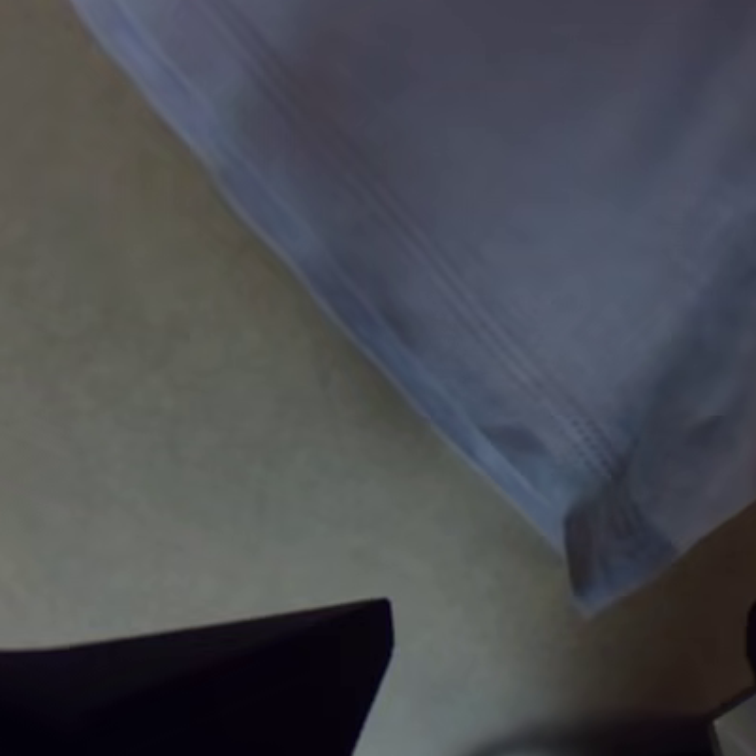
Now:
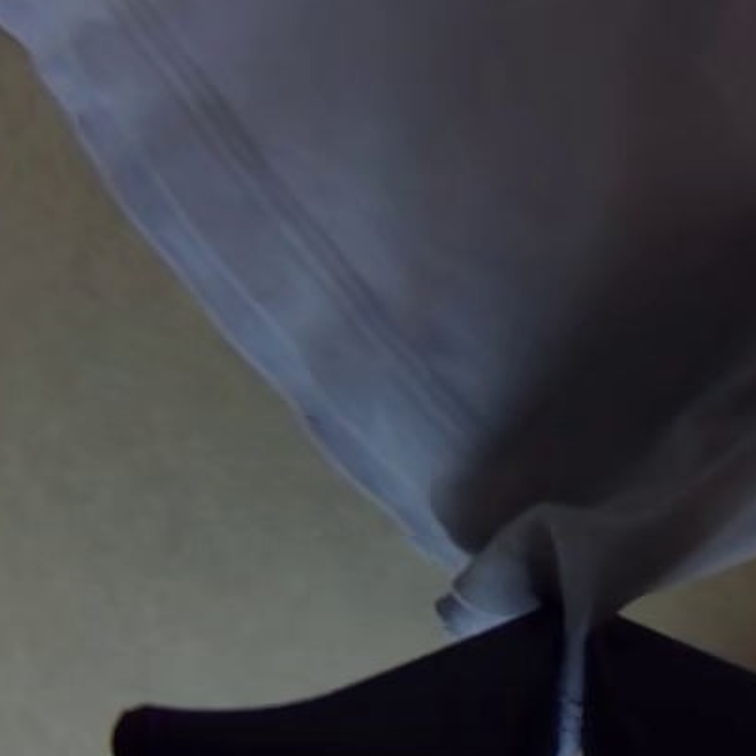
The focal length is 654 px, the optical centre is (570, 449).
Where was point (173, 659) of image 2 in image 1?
[107, 467]
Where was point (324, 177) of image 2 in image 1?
out of view
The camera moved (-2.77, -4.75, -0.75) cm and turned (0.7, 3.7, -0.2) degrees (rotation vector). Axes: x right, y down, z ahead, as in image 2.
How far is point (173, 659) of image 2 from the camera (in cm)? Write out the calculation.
In image 1: (107, 467)
Lens distortion: too large to triangulate
Depth by eye: about 13.7 cm
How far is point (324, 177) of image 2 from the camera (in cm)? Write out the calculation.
In image 1: out of view, so can't triangulate
Depth by eye: about 10.6 cm
